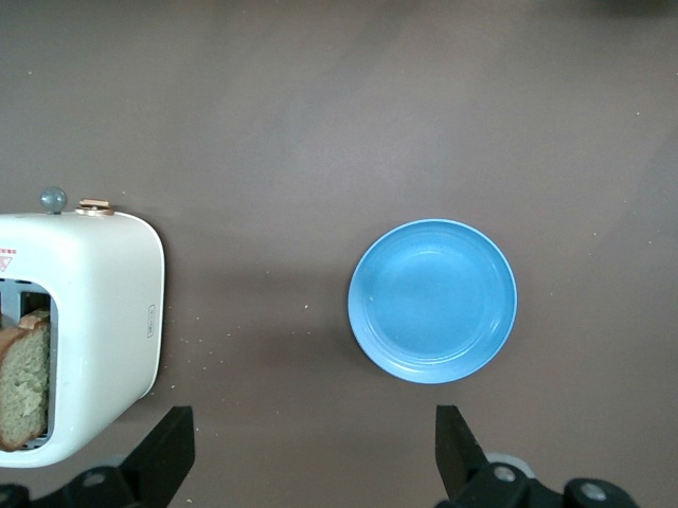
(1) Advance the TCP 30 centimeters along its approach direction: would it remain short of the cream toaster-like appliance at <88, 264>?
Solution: no
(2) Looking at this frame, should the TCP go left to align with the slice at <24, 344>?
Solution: yes
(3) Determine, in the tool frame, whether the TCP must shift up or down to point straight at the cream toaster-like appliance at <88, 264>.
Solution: up
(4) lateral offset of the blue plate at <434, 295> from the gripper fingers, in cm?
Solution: 12.2 to the right
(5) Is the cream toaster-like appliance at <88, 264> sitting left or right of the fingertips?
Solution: left
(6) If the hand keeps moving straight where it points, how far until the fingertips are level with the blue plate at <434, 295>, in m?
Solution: 0.338
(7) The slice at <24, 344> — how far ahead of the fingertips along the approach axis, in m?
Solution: 0.162
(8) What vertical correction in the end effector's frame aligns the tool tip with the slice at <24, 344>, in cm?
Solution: 2.2 down
